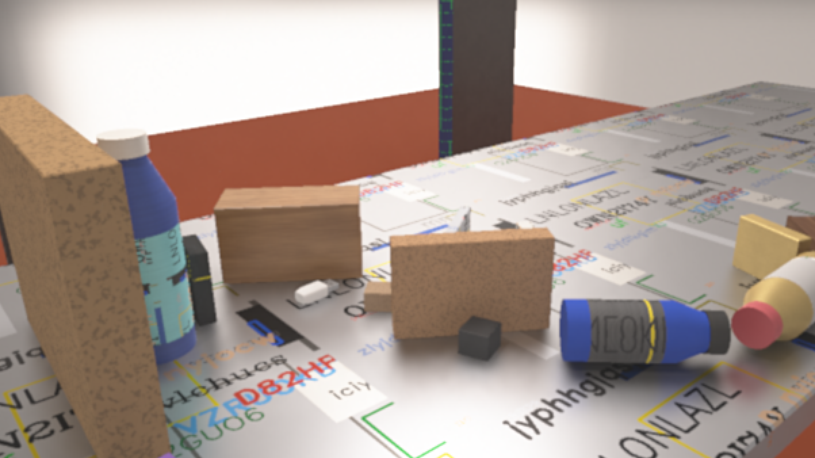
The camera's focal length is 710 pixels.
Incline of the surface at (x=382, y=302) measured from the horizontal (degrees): 90
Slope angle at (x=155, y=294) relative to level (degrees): 90
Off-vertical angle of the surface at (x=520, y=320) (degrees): 0
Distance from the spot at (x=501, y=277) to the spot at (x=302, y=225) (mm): 181
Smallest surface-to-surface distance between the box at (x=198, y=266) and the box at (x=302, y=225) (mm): 31
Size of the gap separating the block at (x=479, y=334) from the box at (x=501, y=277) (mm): 6
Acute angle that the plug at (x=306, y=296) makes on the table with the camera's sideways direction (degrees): 44
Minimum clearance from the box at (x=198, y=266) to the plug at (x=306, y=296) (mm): 63
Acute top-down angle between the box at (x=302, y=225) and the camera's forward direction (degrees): 87
